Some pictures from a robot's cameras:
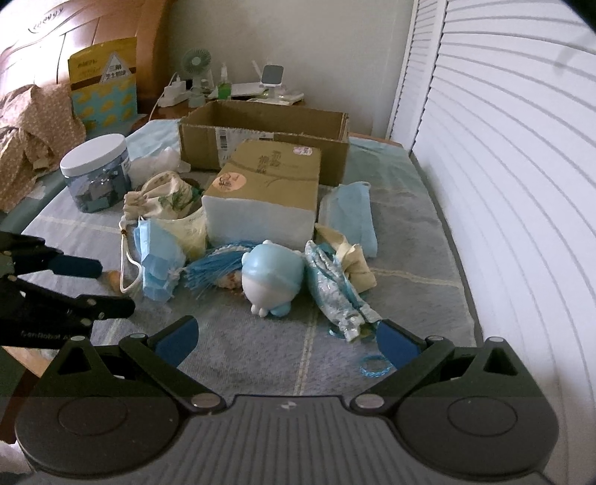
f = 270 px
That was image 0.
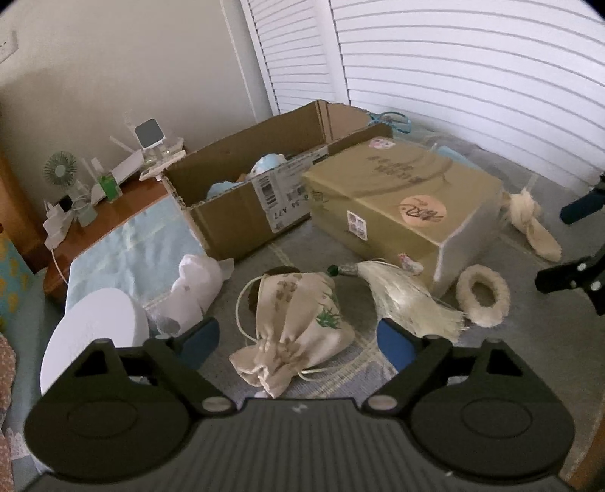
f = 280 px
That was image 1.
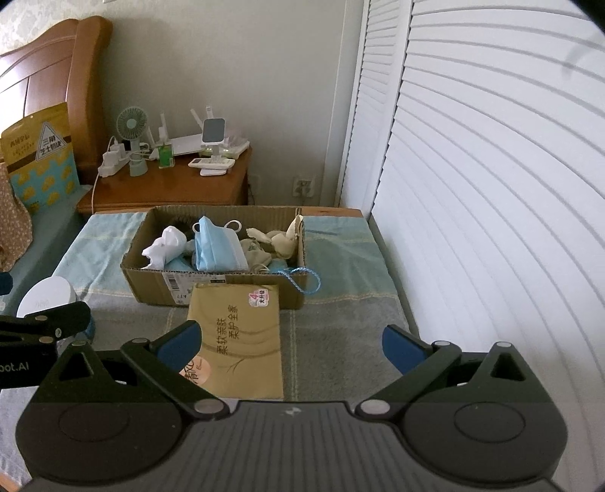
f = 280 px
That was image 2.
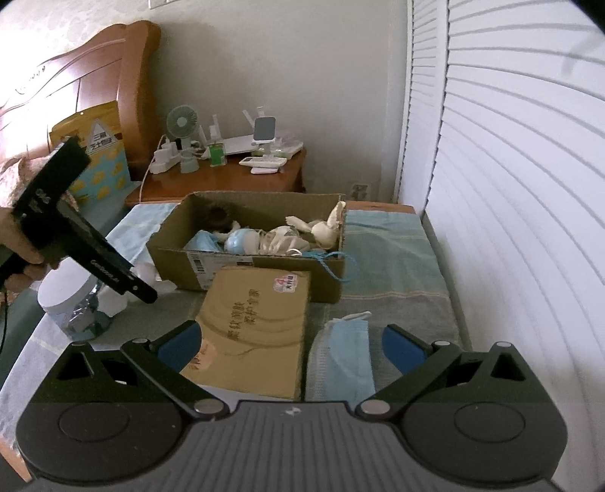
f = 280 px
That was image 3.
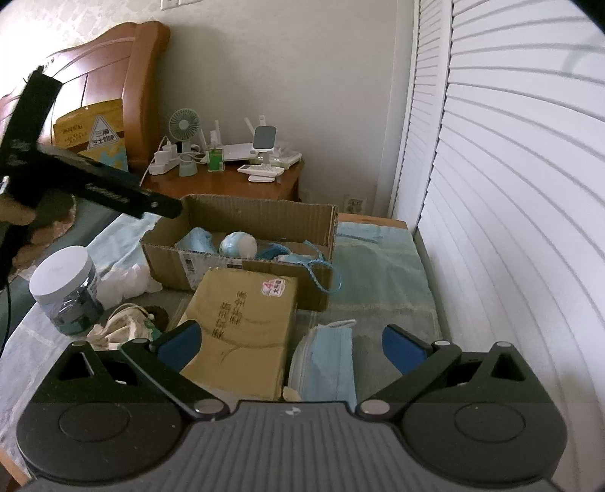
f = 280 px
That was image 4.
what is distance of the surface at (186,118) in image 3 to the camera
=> 72.1 centimetres
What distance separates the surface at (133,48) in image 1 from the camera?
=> 57.6 centimetres
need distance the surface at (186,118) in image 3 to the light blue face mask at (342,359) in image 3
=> 79.4 centimetres
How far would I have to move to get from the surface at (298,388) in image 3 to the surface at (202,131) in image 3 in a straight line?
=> 94.2 centimetres
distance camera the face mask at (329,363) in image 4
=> 22.7 centimetres
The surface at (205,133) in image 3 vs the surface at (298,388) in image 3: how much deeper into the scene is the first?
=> 75.2 centimetres
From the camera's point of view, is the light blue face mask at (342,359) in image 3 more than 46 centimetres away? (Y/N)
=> N
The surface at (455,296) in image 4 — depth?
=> 30.0 centimetres
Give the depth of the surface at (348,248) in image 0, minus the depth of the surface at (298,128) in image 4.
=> -68.2 centimetres
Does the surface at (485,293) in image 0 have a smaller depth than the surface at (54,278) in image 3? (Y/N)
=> Y
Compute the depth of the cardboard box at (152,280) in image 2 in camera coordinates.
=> 30.5 centimetres
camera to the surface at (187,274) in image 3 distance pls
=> 31.3 centimetres
